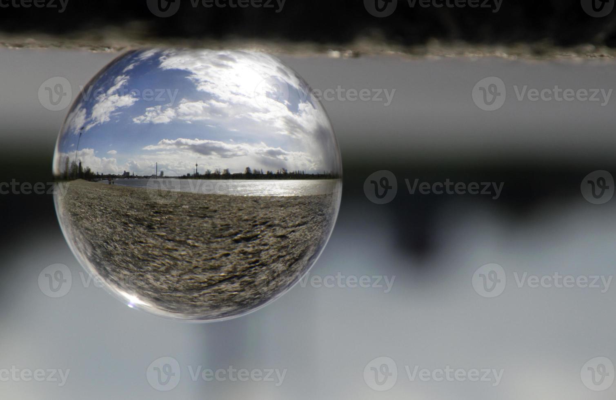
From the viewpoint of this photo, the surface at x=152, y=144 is 16.4 centimetres away.
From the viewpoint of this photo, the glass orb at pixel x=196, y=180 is 16.4 centimetres away.
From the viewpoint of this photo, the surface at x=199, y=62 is 17.5 centimetres away.
